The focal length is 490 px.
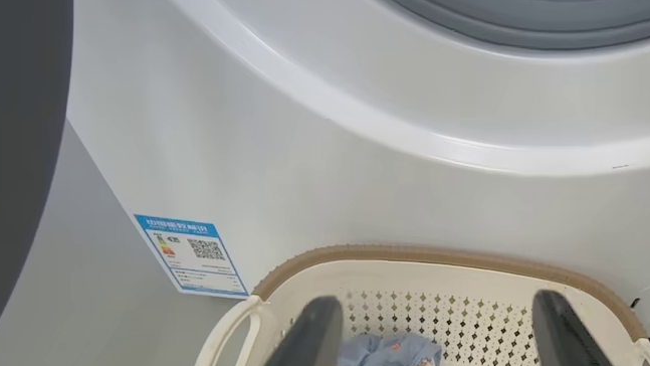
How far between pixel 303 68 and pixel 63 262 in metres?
0.387

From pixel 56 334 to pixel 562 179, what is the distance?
1.513ft

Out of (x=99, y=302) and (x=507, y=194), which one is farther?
(x=99, y=302)

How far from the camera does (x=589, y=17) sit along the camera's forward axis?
235mm

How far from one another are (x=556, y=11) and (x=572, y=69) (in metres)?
0.036

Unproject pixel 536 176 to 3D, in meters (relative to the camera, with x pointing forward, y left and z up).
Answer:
(0.295, -0.132, 0.005)

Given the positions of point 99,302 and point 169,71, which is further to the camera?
point 99,302

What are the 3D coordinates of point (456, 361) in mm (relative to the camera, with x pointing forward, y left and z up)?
(420, -114, -160)

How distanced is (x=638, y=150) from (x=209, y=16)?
253 mm

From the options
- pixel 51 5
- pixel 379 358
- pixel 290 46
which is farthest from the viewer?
pixel 379 358

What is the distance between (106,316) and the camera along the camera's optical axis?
50.9cm

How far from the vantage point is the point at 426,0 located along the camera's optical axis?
0.255 metres

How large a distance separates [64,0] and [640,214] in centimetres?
33.0

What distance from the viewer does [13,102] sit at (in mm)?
216

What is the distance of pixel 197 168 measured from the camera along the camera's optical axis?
36.1cm

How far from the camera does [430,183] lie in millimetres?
322

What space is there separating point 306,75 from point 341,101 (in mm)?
23

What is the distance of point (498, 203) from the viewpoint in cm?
32.1

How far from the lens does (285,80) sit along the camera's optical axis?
0.975 ft

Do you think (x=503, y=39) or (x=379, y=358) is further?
(x=379, y=358)

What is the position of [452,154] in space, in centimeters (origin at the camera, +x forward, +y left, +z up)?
(30.5, -7.8, 1.8)

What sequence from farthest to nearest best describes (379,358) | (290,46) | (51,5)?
(379,358), (290,46), (51,5)

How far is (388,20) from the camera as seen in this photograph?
270mm
